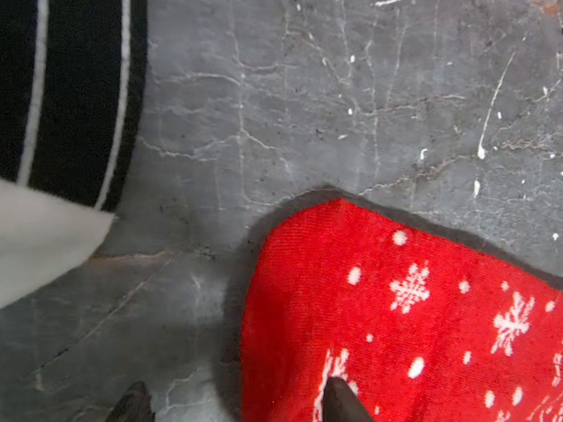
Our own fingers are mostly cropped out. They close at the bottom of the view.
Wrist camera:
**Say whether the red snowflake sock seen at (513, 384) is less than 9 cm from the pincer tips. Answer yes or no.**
No.

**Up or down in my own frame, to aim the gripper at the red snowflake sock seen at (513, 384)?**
Down.

